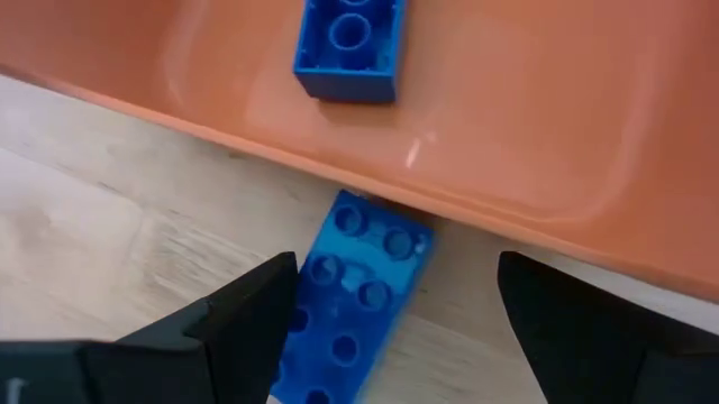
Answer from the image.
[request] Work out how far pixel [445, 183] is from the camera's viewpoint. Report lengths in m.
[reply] About 0.116 m from the camera.
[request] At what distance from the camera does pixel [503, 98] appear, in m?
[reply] Looks like 0.118 m.
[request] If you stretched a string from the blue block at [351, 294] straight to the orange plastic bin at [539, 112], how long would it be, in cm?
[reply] About 8.1 cm, straight-line.
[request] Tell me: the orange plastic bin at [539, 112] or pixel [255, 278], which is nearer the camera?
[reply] Looks like pixel [255, 278].
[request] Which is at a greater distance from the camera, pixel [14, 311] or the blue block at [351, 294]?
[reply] Farther: pixel [14, 311]
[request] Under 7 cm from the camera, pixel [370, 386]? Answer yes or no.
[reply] No
